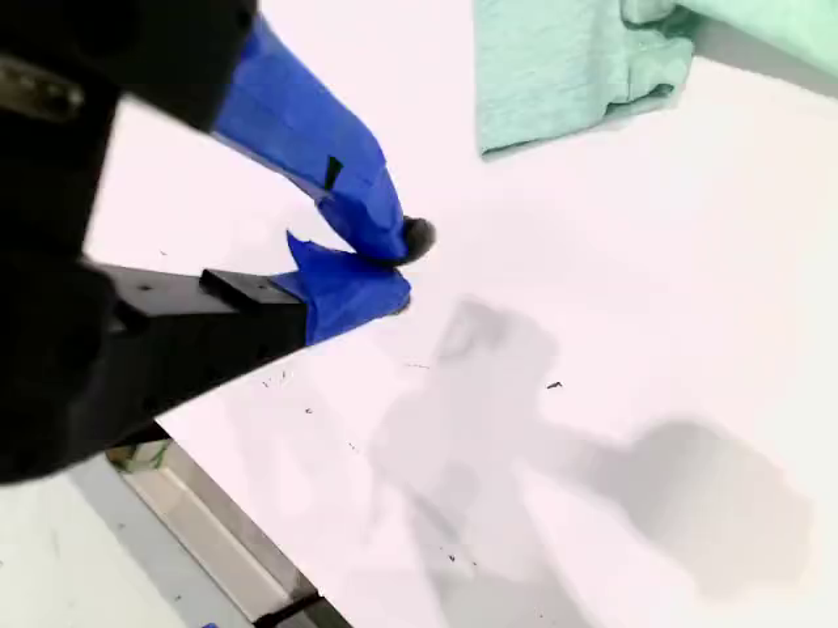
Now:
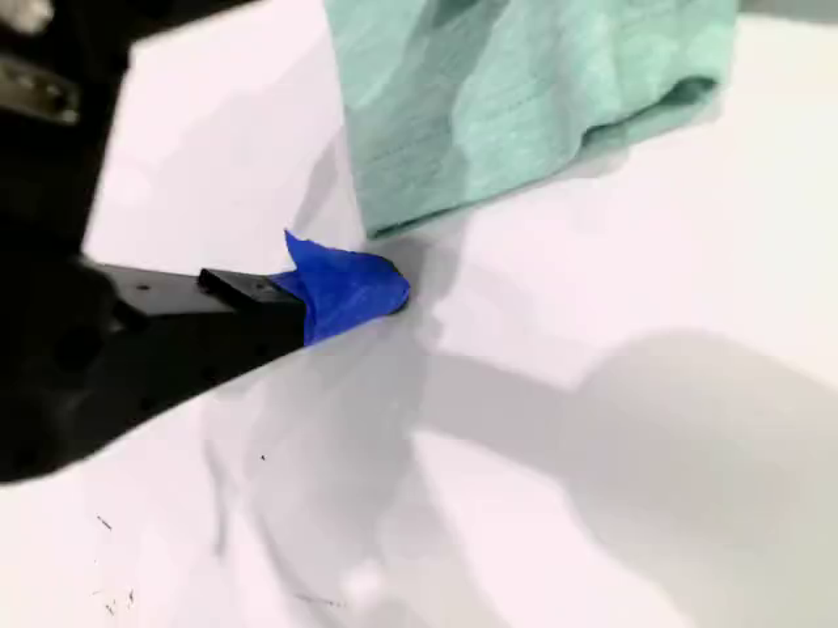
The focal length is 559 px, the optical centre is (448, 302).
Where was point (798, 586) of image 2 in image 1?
[671, 348]
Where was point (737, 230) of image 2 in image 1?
[677, 169]
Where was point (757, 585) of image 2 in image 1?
[652, 350]
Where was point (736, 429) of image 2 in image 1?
[657, 274]
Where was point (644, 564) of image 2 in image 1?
[597, 345]
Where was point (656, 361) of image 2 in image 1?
[623, 239]
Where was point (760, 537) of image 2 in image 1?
[658, 326]
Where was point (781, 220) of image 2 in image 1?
[699, 165]
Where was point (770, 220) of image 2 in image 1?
[694, 164]
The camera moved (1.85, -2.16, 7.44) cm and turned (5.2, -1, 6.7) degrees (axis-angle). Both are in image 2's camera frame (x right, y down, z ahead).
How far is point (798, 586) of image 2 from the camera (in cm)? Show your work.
In image 1: (671, 348)
Lens distortion: too large to triangulate
Depth ≈ 7.8 cm
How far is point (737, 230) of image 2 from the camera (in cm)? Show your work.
In image 1: (677, 169)
Lens distortion: too large to triangulate
Depth ≈ 8.5 cm
